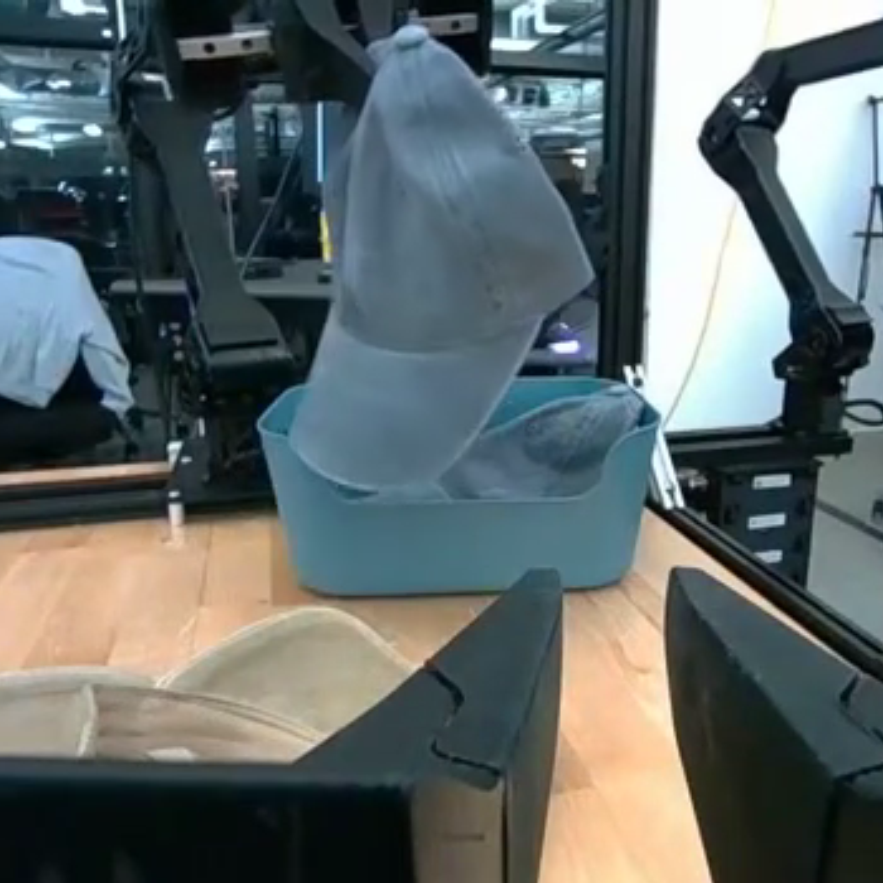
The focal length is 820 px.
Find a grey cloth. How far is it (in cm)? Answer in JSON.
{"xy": [6, 316], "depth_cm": 285.9}
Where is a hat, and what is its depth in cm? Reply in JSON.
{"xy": [460, 256], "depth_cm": 39.6}
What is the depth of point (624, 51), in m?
0.713
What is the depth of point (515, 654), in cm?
7.8
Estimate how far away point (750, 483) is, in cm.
87.9
